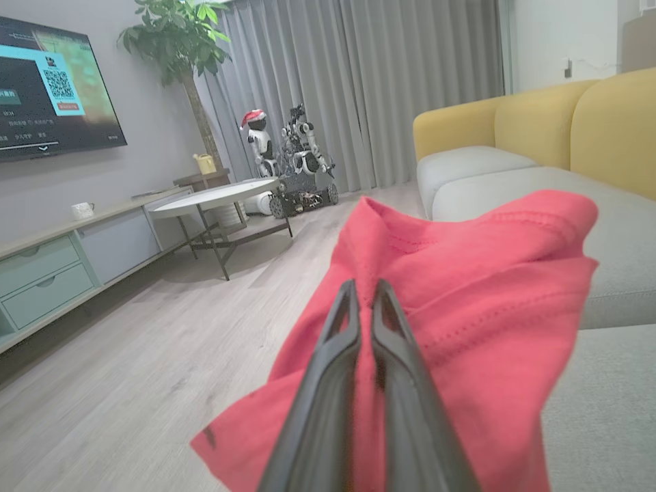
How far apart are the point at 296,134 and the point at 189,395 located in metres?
2.79

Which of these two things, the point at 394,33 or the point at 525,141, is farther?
the point at 394,33

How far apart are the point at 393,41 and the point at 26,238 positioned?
3284 millimetres

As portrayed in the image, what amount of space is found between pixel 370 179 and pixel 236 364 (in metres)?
2.97

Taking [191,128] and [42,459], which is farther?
[191,128]

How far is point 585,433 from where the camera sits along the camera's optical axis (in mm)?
263

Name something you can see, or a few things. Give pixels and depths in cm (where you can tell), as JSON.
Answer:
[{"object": "lit television", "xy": [7, 88], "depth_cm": 184.2}, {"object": "potted plant", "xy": [179, 40], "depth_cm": 289.0}, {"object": "long low cabinet", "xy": [28, 267], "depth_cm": 157.2}, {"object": "red garment", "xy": [473, 288]}, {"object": "round table", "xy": [217, 195], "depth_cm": 208.8}]

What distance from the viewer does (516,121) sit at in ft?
6.38

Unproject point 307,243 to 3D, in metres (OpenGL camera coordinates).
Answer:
(-0.131, 0.015, -2.314)

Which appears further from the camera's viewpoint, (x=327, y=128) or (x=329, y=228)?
(x=327, y=128)

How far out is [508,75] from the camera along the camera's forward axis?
2933 mm

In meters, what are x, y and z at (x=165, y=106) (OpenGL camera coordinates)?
(-1.442, 1.239, -3.151)

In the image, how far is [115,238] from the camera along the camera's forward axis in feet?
6.64

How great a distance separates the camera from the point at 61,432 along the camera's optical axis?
105.9cm

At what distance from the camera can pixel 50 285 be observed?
164.8 centimetres

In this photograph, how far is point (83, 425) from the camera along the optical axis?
107.1 centimetres

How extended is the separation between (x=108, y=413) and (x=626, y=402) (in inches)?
53.01

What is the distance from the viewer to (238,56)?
12.058 ft
